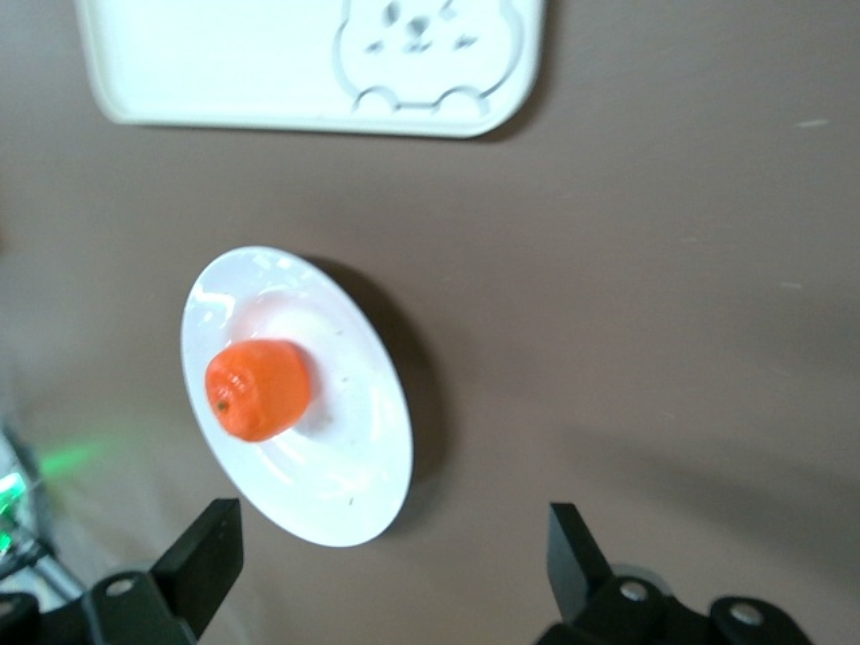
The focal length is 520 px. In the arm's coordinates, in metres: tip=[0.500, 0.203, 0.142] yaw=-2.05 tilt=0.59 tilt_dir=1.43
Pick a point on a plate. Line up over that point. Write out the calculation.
Plate: at (329, 480)
Where the gripper would land: (557, 364)
Gap right in the image ≈ -0.166 m
Gap up in the image ≈ -0.123 m
Image right, in the arm's axes = (cos(yaw), sin(yaw)) = (cos(-2.05), sin(-2.05)) = (-0.461, -0.887)
Image up, in the arm's axes = (-sin(yaw), cos(yaw)) = (0.887, -0.461)
Move = gap right · image right + gap up · image up = -0.166 · (-0.461, -0.887) + (-0.123) · (0.887, -0.461) = (-0.033, 0.204) m
Goal = tip + move = (0.500, 0.203) + (-0.033, 0.204) = (0.467, 0.407) m
Distance to move = √((-0.033)² + 0.204²) = 0.207 m
Already lined up (within 0.02 m)? 0.207 ≥ 0.02, so no
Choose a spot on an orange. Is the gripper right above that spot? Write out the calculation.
Orange: at (258, 383)
Where the gripper would land: (557, 364)
Gap right in the image ≈ -0.187 m
Gap up in the image ≈ -0.034 m
Image right, in the arm's axes = (cos(yaw), sin(yaw)) = (cos(-2.05), sin(-2.05)) = (-0.461, -0.887)
Image up, in the arm's axes = (-sin(yaw), cos(yaw)) = (0.887, -0.461)
Move = gap right · image right + gap up · image up = -0.187 · (-0.461, -0.887) + (-0.034) · (0.887, -0.461) = (0.056, 0.182) m
Goal = tip + move = (0.500, 0.203) + (0.056, 0.182) = (0.556, 0.385) m
Distance to move = √(0.056² + 0.182²) = 0.190 m
Lined up (within 0.02 m)? 0.190 ≥ 0.02, so no
